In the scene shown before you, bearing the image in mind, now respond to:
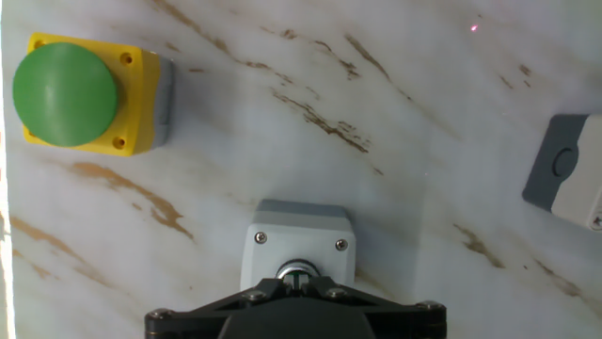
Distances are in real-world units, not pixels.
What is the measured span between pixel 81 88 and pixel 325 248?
175 millimetres

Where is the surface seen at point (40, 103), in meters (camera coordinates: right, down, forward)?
(-0.151, -0.036, 0.244)

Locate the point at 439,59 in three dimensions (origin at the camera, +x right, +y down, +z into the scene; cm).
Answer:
(10.6, -8.2, 33.1)

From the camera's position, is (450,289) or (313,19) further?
(450,289)

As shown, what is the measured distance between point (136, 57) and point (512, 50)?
0.899 ft

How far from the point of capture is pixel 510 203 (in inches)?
13.66

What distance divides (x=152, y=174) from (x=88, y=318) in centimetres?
13.4

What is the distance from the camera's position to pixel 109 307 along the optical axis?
0.355m

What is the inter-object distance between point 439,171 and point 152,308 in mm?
261

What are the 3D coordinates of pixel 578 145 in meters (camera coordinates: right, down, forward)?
(0.189, -0.014, 0.294)

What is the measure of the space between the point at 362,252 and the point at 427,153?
96 mm

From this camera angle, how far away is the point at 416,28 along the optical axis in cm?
32.8

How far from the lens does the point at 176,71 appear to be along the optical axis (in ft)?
1.085

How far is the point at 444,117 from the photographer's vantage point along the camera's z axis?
337 mm

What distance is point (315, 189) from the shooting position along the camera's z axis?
1.128ft

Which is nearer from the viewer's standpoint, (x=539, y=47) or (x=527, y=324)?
(x=539, y=47)

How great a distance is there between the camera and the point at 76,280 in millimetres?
351

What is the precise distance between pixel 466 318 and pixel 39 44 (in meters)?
0.376

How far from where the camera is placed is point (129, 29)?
1.069 feet

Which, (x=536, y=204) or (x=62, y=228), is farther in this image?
(x=62, y=228)

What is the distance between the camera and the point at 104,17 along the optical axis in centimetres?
32.4
